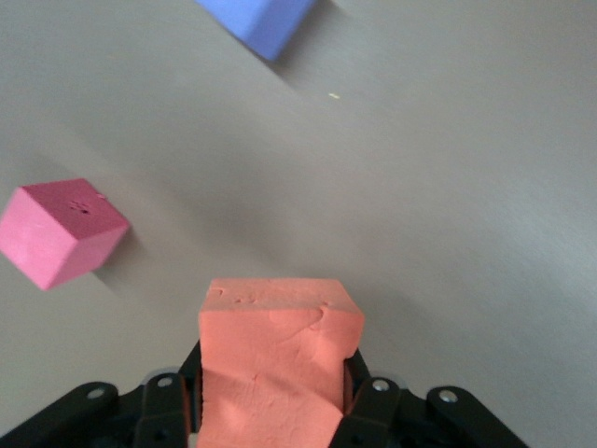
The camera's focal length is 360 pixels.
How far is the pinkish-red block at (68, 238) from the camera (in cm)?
28.4
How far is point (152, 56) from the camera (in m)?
0.279
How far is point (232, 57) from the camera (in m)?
0.265
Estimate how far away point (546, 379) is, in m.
0.270
